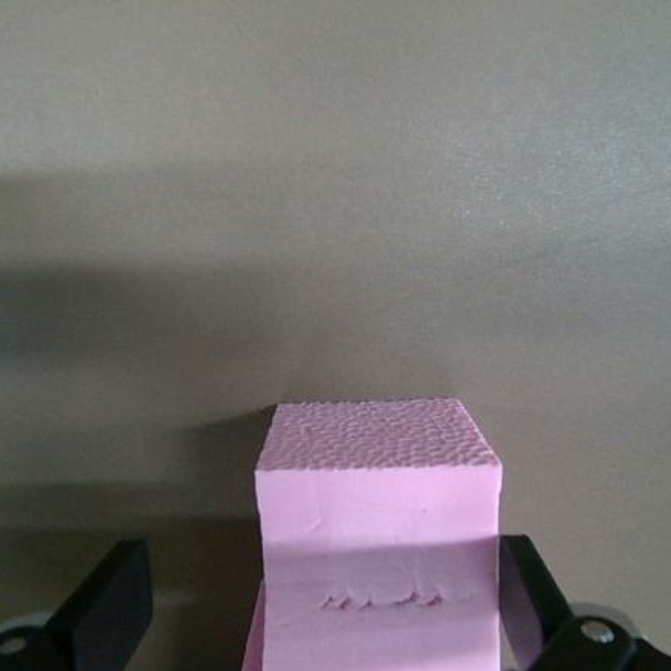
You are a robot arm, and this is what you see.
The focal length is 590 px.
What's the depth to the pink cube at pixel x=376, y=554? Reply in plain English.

Roughly 14.0 centimeters.

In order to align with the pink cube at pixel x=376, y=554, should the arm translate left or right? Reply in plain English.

Going by the photo, right.

